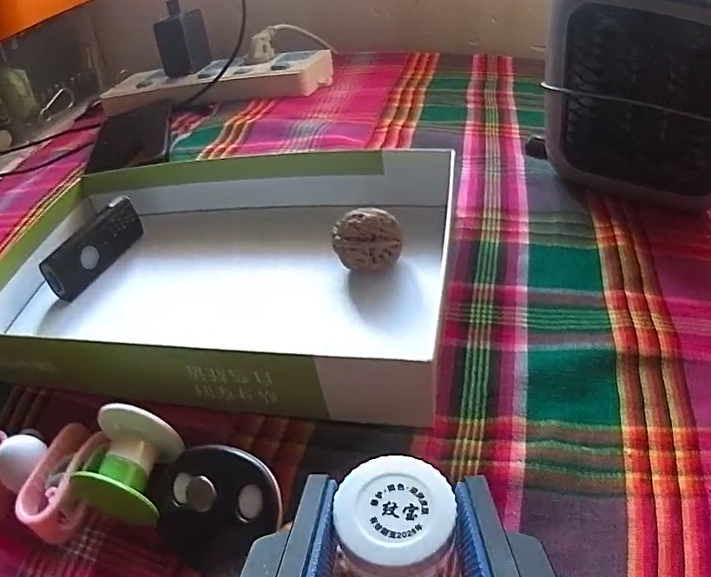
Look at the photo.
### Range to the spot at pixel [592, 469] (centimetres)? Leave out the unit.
16.0

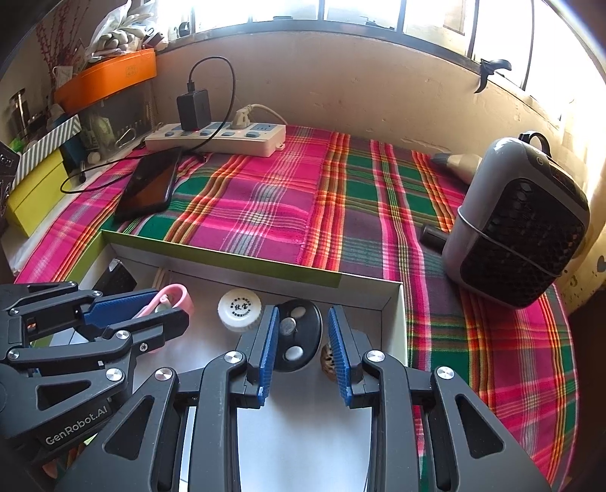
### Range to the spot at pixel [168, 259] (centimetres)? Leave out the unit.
15.4

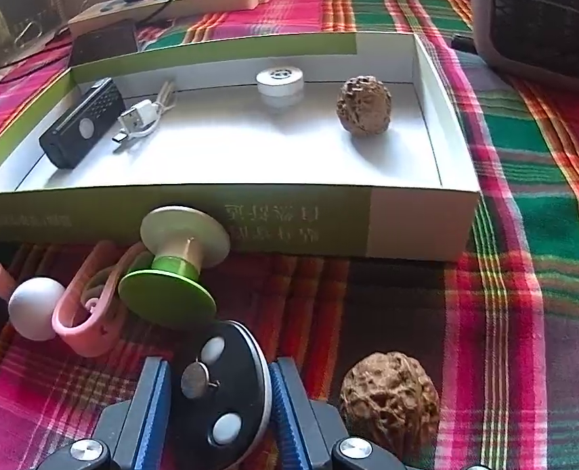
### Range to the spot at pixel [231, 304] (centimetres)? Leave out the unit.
14.9

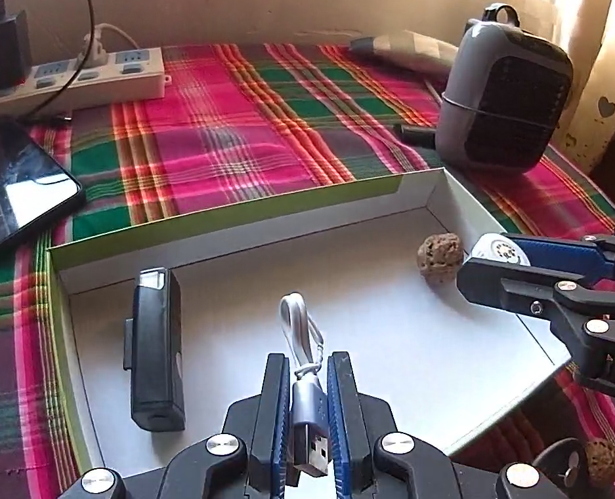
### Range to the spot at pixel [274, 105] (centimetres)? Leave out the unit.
35.3

